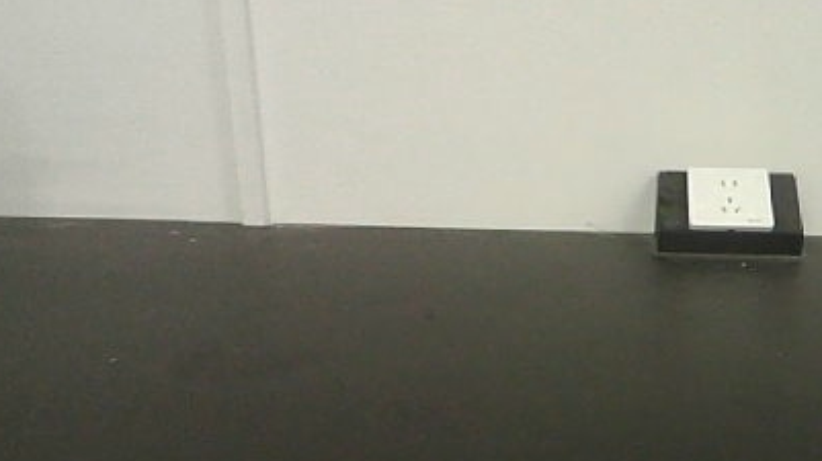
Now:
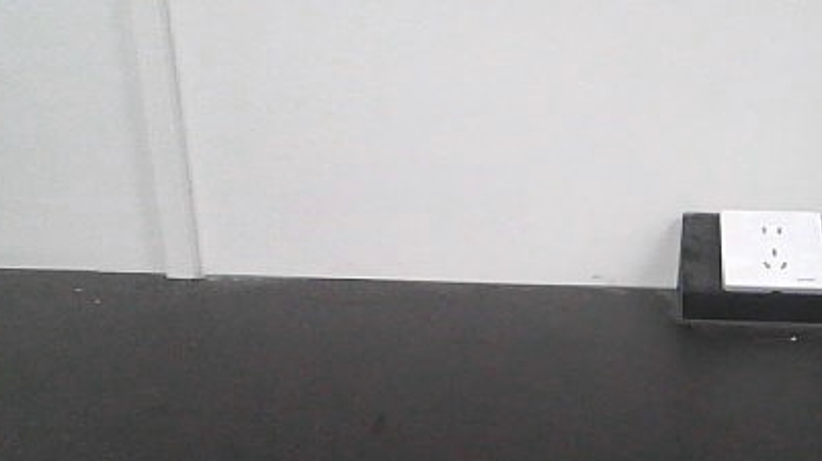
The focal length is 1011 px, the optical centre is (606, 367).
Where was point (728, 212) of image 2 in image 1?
[694, 169]
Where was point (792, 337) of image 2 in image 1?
[743, 264]
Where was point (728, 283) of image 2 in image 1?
[693, 224]
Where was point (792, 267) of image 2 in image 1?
[743, 210]
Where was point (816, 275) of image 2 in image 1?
[763, 217]
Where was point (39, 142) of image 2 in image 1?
[142, 114]
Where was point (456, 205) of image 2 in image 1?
[476, 165]
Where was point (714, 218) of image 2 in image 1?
[682, 174]
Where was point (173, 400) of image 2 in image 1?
[274, 300]
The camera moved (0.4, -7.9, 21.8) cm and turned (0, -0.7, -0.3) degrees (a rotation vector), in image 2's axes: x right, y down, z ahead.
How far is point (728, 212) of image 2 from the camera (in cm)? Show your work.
Match in image 1: (694, 169)
Lens distortion: small
Without the rotation = (694, 169) rotated by (0, 0.7, 0.3) degrees = (707, 169)
Disparity in y = 169 − 212 = -43 px
Pixels from centre = 169 − 367 = -198 px
Depth = (focal length × move down − pixels from centre × move ahead) / disparity = (1011 × (-7.9) − (-198) × 21.8) / (-43) = (-7986.9 − (-4316.4)) / (-43) = -3670.5 / (-43) = 85.4 cm
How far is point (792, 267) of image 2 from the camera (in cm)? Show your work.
Match in image 1: (743, 210)
Lens distortion: small
Without the rotation = (743, 210) rotated by (0, 0.7, 0.3) degrees = (756, 210)
Disparity in y = 210 − 267 = -57 px
Pixels from centre = 210 − 367 = -157 px
Depth = (focal length × move down − pixels from centre × move ahead) / disparity = (1011 × (-7.9) − (-157) × 21.8) / (-57) = (-7986.9 − (-3422.6)) / (-57) = -4564.3 / (-57) = 80.1 cm
